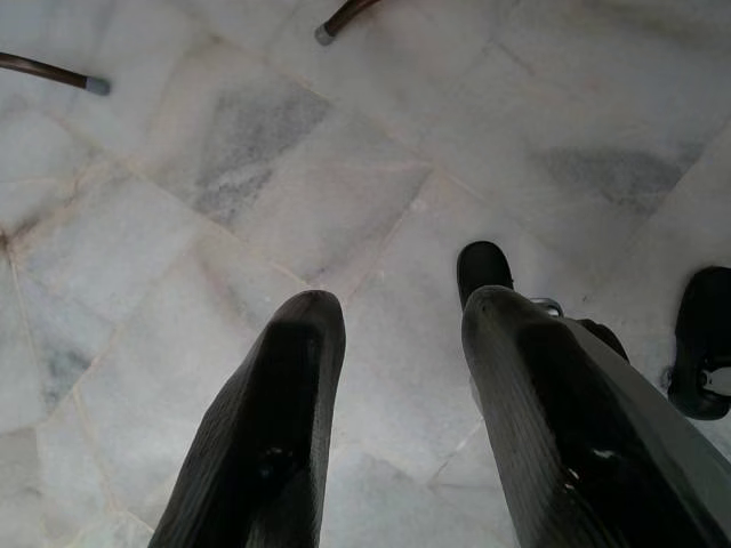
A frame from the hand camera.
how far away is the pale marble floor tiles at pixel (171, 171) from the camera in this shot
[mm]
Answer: 729 mm from the camera.
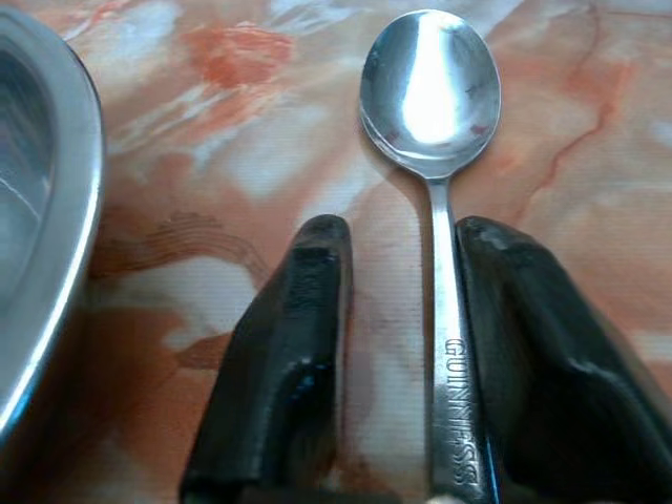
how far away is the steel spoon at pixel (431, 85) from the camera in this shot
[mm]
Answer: 129 mm from the camera.
